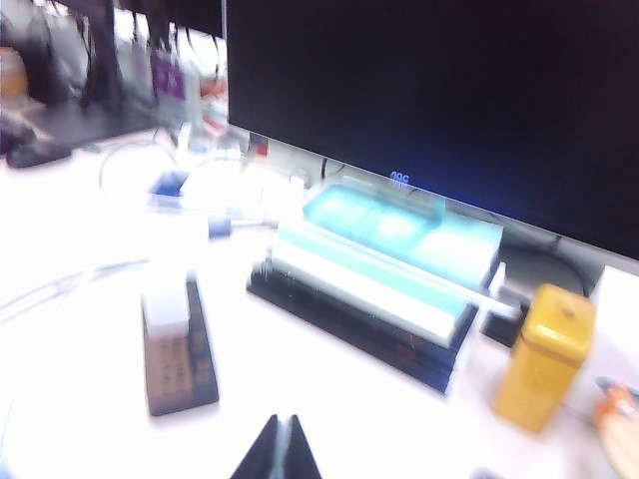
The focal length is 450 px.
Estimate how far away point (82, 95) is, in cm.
110.1
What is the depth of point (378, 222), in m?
0.645
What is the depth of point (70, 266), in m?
0.665
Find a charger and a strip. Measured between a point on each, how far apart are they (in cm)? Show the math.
Charger: at (167, 300), depth ~ 49.2 cm
Strip: at (178, 360), depth ~ 49.6 cm
Difference in the image plane ~ 6.7 cm
Depth difference = 49.6 - 49.2 = 0.4 cm
Distance = sqrt(difference in the image plane**2 + depth difference**2) = sqrt(6.7**2 + 0.4**2) = 6.7 cm
